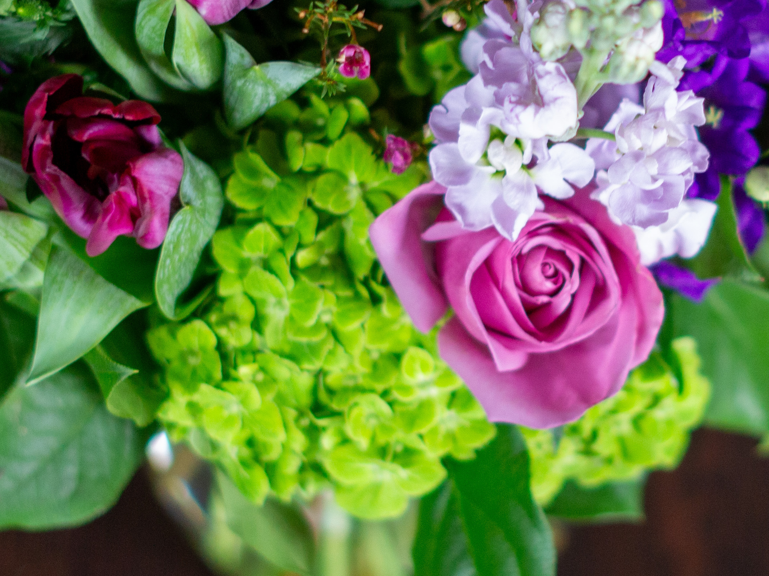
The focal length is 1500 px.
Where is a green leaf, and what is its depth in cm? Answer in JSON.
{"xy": [487, 573], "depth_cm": 50.2}
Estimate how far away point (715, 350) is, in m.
0.60
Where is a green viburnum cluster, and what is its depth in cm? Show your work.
Position in the image: (314, 331)
Edges: (281, 105), (344, 507)
Apparent span = √((344 − 281)² + (507 − 105)²) = 407 px
Physical span ≈ 12.1 cm
Depth = focal length × physical span ÷ apparent span = 1500 × 12.1 ÷ 407 = 44.6 cm
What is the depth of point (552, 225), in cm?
42.9
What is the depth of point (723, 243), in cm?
45.3
